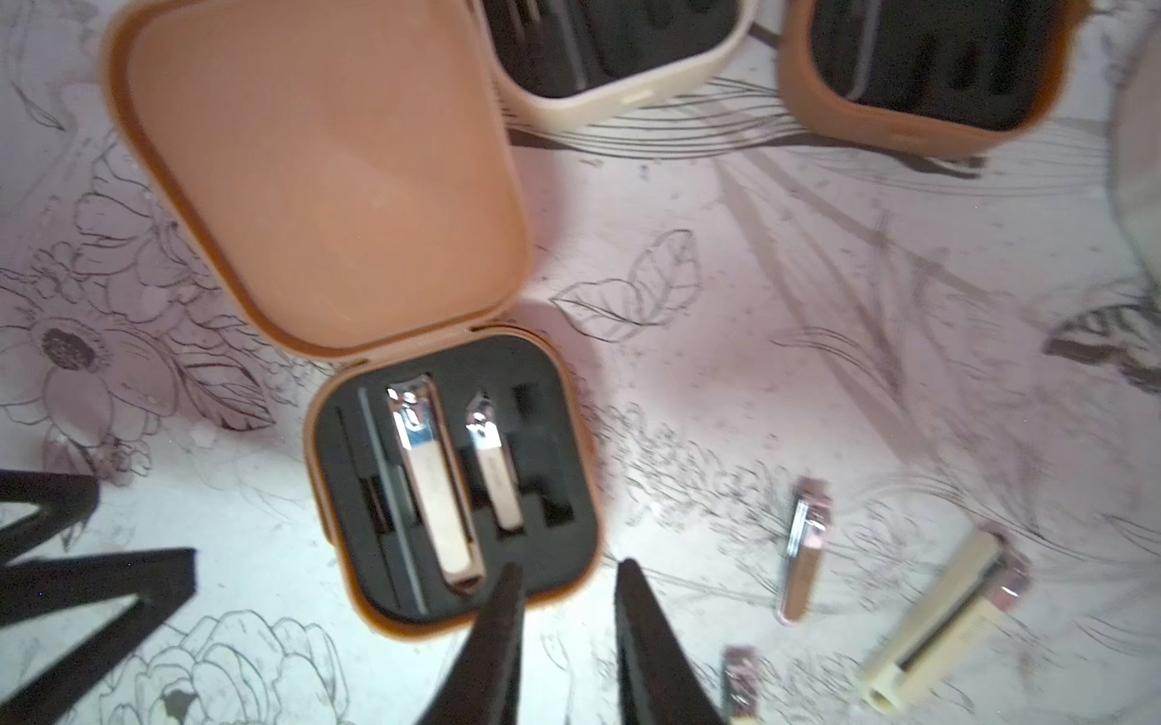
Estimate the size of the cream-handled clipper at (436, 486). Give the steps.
True size ≈ 8.2 cm
Endpoints: (407, 380), (463, 584)
Size in pixels = √((463 − 407)² + (584 − 380)²) = 212 px
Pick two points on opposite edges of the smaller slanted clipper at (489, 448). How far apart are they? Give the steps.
True size ≈ 5.5 cm
Endpoints: (473, 397), (517, 530)
Size in pixels = √((517 − 473)² + (530 − 397)²) = 140 px
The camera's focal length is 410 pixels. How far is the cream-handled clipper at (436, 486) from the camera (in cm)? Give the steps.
Depth = focal length × true size ÷ size in pixels = 410 × 8.2 ÷ 212 = 15.9 cm
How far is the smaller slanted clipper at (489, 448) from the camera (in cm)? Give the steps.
Depth = focal length × true size ÷ size in pixels = 410 × 5.5 ÷ 140 = 16.1 cm
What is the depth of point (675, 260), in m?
0.176
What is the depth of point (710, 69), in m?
0.163
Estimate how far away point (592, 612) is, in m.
0.181
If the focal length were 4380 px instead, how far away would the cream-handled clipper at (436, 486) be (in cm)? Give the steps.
Depth = focal length × true size ÷ size in pixels = 4380 × 8.2 ÷ 212 = 169.4 cm
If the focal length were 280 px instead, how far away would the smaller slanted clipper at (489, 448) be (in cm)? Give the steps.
Depth = focal length × true size ÷ size in pixels = 280 × 5.5 ÷ 140 = 11.0 cm
